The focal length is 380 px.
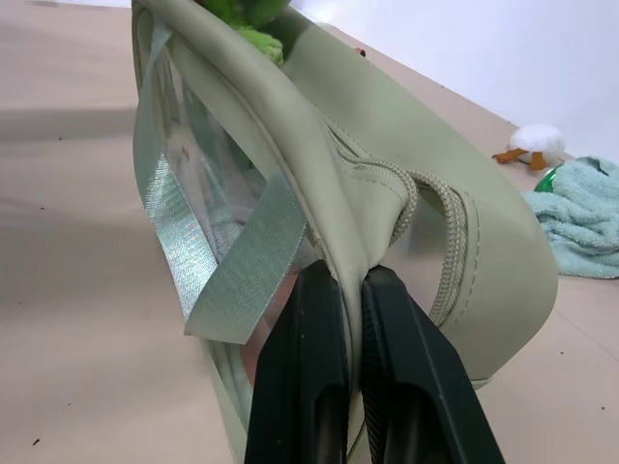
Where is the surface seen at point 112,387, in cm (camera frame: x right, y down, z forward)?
(-9.7, 7.8, 18.9)

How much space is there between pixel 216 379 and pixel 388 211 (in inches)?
6.00

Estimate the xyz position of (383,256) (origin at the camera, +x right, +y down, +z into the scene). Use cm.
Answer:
(1.8, 0.6, 9.0)

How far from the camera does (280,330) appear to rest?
0.070 m

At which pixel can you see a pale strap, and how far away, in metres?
(227, 262), 0.110 metres

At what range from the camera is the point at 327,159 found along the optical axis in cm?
9.4

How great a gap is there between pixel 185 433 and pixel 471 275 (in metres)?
0.157

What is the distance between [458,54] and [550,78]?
16.9cm

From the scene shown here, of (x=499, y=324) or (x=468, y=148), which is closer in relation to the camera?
(x=499, y=324)

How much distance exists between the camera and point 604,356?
281 mm

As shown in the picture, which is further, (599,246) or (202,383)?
(599,246)

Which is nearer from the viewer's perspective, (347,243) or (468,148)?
(347,243)

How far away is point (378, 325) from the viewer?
6.9 cm

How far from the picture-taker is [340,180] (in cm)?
9.8

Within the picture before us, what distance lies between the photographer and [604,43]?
1.768 ft

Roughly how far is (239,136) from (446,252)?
2.55 inches

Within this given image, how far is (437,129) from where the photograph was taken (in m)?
0.134

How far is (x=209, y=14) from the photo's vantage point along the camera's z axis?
114 millimetres
